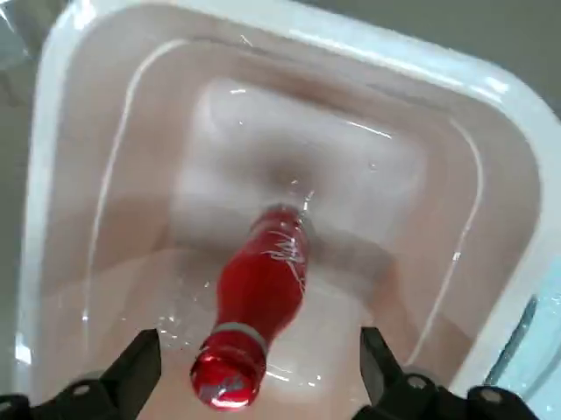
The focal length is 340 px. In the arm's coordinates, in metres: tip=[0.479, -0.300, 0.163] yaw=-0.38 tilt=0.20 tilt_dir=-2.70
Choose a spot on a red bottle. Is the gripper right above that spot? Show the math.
Red bottle: pixel (261, 284)
Where the gripper would land: (263, 330)
Offset right in the image ≈ -0.005 m
Offset up in the image ≈ 0.011 m
Image right, in the arm's axes = (cos(yaw), sin(yaw)) = (cos(-0.38), sin(-0.38)) = (0.929, -0.371)
Image up, in the arm's axes = (-sin(yaw), cos(yaw)) = (0.371, 0.929)
Move = offset right * image right + offset up * image up = -0.005 * (0.929, -0.371) + 0.011 * (0.371, 0.929) = (-0.001, 0.012) m
New position = tip + move = (0.479, -0.300) + (-0.001, 0.012) = (0.478, -0.288) m
Distance to move = sqrt((-0.001)^2 + 0.012^2) = 0.012 m
Lined up (within 0.02 m)? 0.012 < 0.02, so yes
